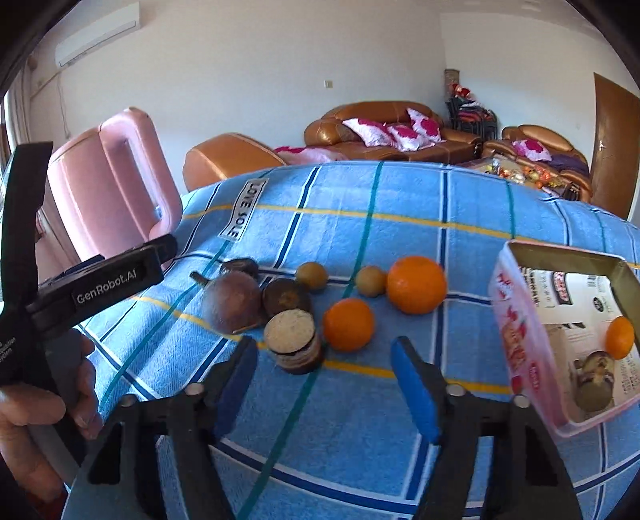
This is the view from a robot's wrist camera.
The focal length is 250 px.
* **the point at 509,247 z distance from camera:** 154 mm
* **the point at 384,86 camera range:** 2290 mm
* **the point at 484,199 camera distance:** 212 mm
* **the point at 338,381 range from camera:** 144 mm
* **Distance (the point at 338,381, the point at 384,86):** 3297 mm
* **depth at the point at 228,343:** 178 mm
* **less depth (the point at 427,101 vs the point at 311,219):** the point at 311,219
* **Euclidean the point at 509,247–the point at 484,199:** 86 mm
